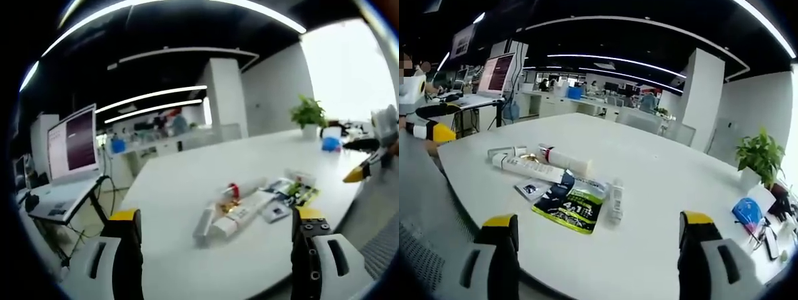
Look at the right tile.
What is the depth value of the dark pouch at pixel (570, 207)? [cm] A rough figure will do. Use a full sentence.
From the viewpoint of this photo, the dark pouch at pixel (570, 207) is 24 centimeters away.
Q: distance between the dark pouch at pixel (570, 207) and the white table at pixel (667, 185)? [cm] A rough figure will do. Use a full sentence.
The dark pouch at pixel (570, 207) and the white table at pixel (667, 185) are 30 centimeters apart.
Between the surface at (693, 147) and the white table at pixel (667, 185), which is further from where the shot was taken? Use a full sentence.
Of the pair the white table at pixel (667, 185) and the surface at (693, 147), the one farther out is the surface at (693, 147).
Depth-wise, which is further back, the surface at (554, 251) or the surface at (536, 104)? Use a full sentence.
Between the surface at (554, 251) and the surface at (536, 104), the object deeper in the scene is the surface at (536, 104).
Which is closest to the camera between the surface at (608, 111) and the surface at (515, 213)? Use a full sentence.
In this photo, of the surface at (608, 111) and the surface at (515, 213), the one closer to the camera is the surface at (515, 213).
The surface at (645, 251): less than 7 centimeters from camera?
no
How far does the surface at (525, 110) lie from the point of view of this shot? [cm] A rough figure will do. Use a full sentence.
The surface at (525, 110) has a depth from the camera of 336 centimeters.
